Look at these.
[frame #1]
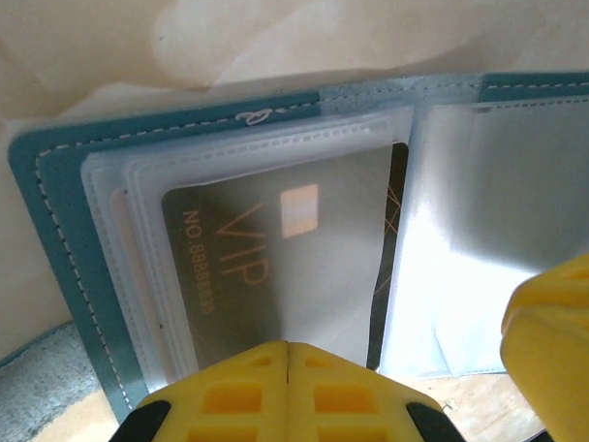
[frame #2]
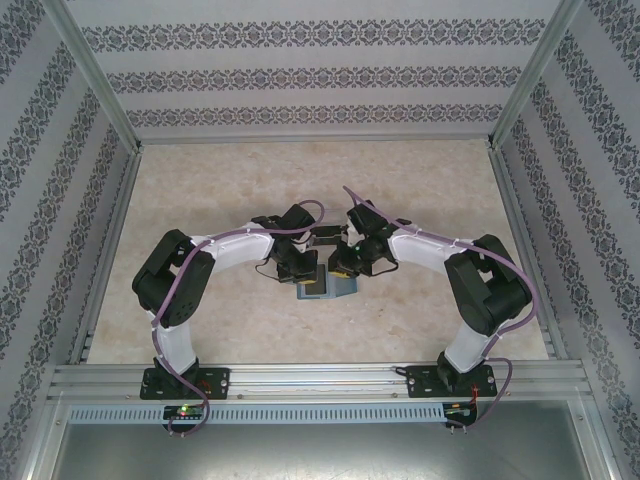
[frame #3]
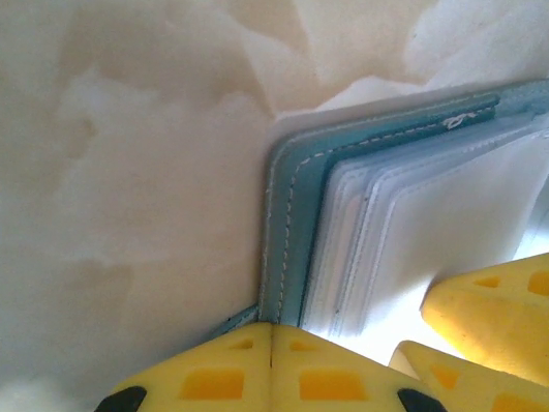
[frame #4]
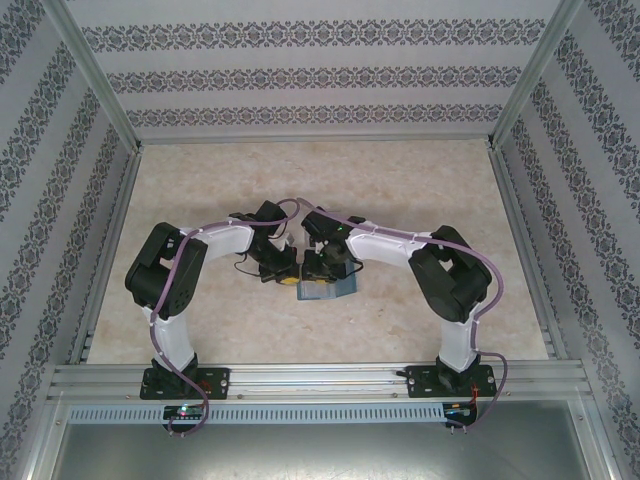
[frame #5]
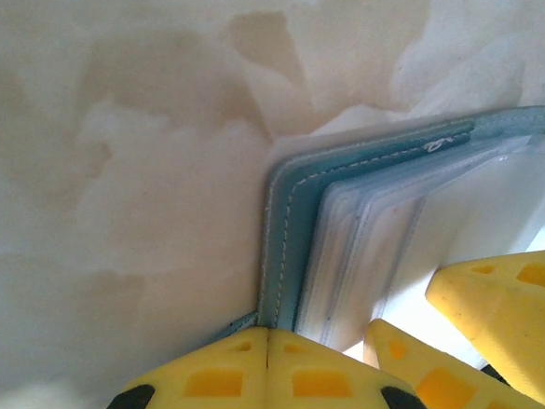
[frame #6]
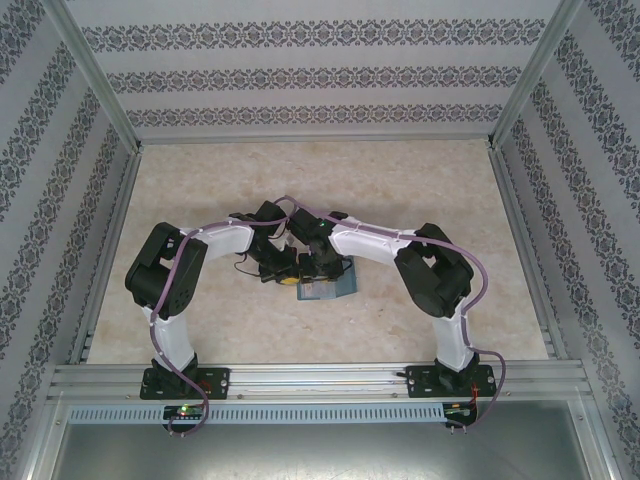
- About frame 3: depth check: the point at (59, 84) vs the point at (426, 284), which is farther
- the point at (426, 284)
